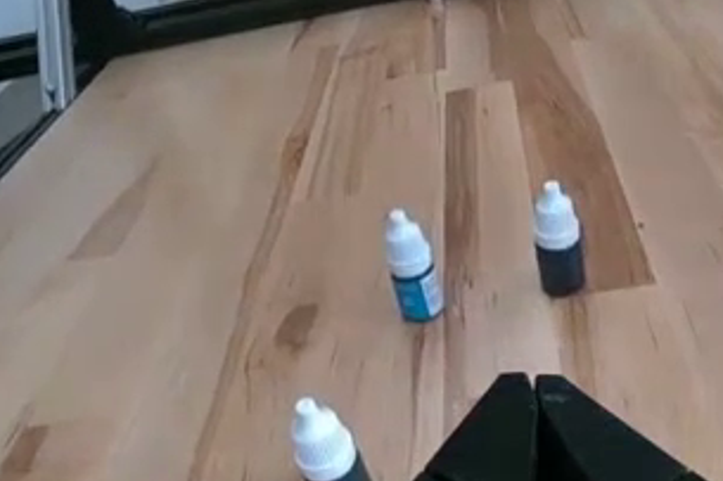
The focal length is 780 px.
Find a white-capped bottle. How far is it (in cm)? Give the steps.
Position in the image: (408, 247)
Edges: (397, 209), (425, 321)
Apparent size = sqrt((425 - 397)^2 + (321 - 209)^2) = 115 px
Actual size: about 4.9 cm
Depth = focal length * actual size / apparent size = 780 * 4.9 / 115 = 33.2 cm
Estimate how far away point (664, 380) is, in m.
0.274
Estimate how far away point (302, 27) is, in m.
0.693
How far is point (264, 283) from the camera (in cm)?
37.3
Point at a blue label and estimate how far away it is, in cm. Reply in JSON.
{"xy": [418, 292], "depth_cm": 31.8}
